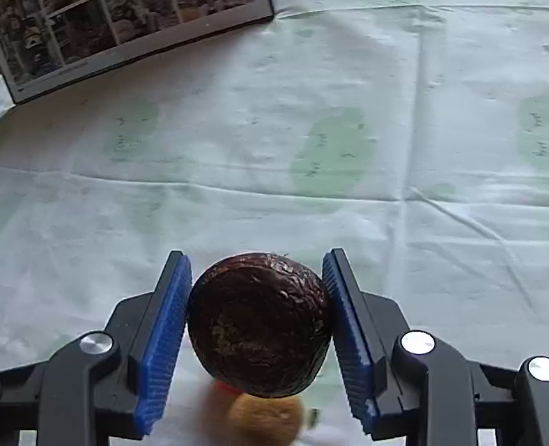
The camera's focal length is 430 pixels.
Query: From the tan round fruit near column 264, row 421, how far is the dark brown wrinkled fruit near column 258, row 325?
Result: 50 mm
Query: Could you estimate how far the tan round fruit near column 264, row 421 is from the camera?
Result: 134 mm
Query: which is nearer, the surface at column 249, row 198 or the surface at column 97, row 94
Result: The surface at column 249, row 198
